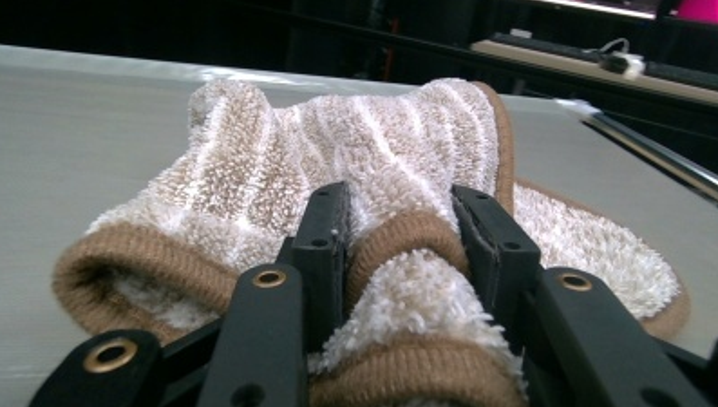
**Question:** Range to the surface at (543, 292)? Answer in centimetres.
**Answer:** 6.9 cm

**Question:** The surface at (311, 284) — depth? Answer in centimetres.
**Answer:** 7.8 cm

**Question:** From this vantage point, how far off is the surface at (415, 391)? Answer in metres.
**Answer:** 0.065 m

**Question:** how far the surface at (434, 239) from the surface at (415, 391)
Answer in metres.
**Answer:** 0.033 m

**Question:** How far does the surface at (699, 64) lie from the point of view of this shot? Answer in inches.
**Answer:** 51.5 in

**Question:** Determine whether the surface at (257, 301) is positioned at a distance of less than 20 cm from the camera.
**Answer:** yes

